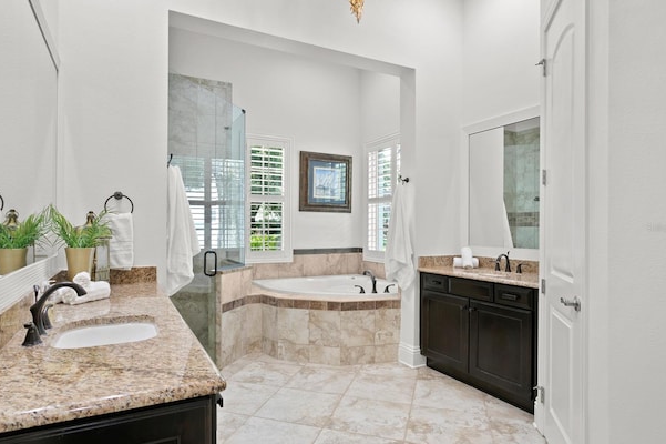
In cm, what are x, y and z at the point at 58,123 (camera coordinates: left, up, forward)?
(154, 55, 232)

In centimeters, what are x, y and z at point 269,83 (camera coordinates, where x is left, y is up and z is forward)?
(74, 161, 484)

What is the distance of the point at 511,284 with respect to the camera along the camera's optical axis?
9.09 feet

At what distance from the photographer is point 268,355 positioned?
380 centimetres

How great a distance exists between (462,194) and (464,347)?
1.42 m

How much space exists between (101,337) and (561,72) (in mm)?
2393

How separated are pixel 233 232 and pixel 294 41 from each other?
1758mm

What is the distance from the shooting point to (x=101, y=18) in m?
2.46

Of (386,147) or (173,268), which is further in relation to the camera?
(386,147)

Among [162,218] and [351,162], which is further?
[351,162]

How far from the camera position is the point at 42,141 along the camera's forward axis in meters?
1.94

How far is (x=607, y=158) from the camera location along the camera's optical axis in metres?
1.48

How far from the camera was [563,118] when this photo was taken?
6.62 feet

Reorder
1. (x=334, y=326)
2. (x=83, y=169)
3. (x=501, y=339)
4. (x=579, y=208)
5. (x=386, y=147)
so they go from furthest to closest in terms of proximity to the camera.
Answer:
(x=386, y=147)
(x=334, y=326)
(x=501, y=339)
(x=83, y=169)
(x=579, y=208)

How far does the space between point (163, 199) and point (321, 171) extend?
2.75 m

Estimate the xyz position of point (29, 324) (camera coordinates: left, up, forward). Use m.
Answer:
(0.94, -0.32, 1.27)

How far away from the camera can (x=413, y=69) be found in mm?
3668

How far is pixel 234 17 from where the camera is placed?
2.89m

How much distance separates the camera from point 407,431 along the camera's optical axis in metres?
2.43

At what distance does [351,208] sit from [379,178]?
54 cm

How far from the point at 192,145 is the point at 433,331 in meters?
2.63

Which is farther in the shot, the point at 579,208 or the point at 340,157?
the point at 340,157

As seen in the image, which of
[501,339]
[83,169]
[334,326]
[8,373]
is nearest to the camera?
[8,373]
